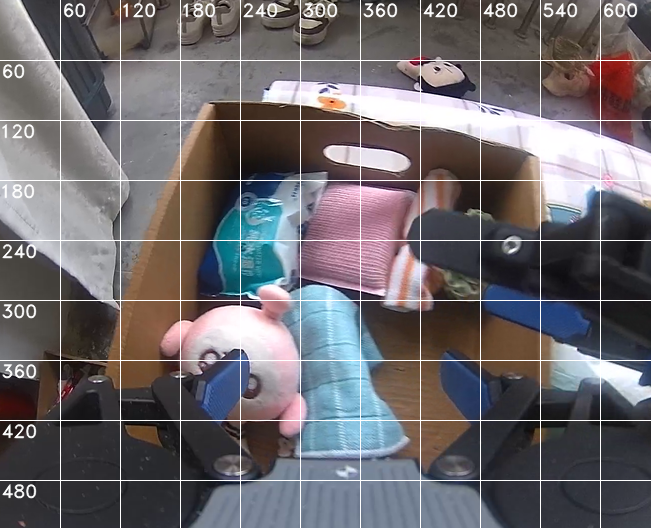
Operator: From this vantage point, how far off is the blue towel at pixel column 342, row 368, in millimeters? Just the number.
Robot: 268
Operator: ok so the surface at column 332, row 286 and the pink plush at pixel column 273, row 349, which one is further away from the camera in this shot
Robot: surface at column 332, row 286
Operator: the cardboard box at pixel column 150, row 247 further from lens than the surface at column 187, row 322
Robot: No.
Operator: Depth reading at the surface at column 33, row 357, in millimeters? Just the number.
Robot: 568
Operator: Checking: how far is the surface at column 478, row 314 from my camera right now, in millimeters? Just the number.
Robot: 327
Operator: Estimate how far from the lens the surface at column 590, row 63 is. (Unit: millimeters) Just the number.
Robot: 1029
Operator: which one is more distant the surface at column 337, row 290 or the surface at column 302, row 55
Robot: surface at column 302, row 55
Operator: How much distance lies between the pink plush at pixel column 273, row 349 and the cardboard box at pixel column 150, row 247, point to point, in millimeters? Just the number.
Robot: 112
